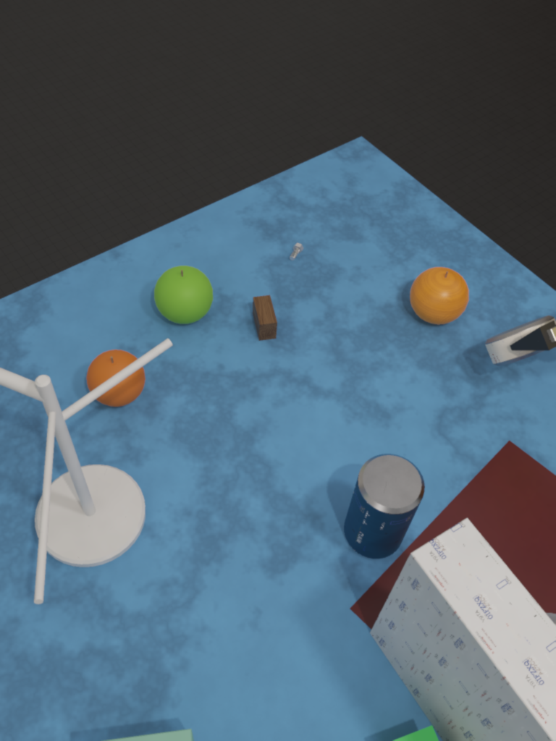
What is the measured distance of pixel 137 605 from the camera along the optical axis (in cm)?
75.5

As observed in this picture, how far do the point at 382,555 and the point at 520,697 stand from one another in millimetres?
277

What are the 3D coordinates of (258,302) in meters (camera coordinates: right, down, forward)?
(-0.025, -0.089, 0.962)

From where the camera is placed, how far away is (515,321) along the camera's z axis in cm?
101.0

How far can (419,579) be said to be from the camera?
1.916ft

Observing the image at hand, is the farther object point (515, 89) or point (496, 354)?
point (515, 89)

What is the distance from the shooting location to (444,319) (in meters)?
0.96

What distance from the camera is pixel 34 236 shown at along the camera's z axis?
2.05m

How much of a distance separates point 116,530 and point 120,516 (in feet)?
0.06

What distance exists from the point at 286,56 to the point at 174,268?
6.498 ft

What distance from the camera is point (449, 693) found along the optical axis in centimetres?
63.0

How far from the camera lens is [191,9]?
2.80m

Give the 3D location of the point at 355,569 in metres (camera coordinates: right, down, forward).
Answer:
(0.083, 0.214, 0.790)

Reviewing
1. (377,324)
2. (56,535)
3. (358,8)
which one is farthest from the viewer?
(358,8)

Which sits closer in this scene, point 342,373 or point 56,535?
point 56,535

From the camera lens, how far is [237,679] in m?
0.72

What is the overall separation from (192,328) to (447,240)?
41.3cm

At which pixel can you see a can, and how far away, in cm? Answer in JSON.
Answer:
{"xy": [383, 505], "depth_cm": 70.2}
